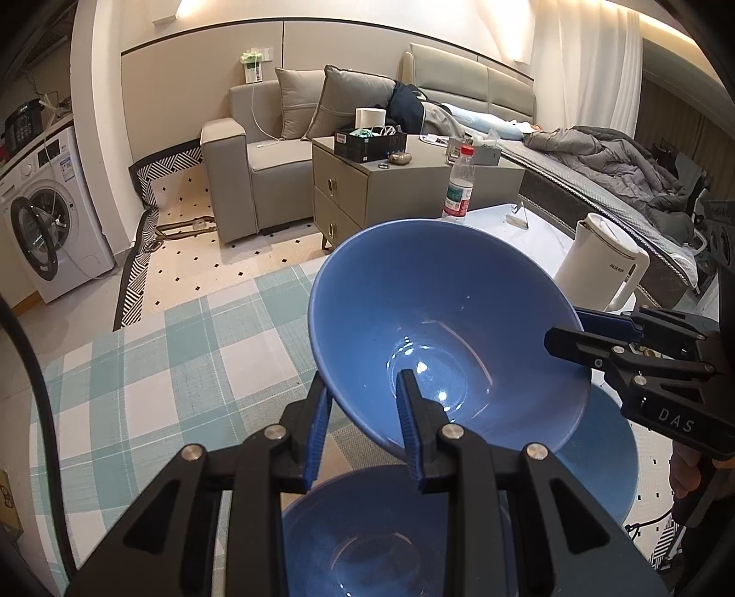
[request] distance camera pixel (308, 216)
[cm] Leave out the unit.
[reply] 133.1
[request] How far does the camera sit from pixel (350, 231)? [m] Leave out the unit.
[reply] 0.861
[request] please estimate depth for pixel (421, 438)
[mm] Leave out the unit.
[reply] 76
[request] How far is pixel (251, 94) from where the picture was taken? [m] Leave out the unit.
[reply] 1.199
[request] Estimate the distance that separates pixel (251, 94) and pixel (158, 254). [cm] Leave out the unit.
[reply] 104.7
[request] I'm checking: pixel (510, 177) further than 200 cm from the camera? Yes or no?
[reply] no
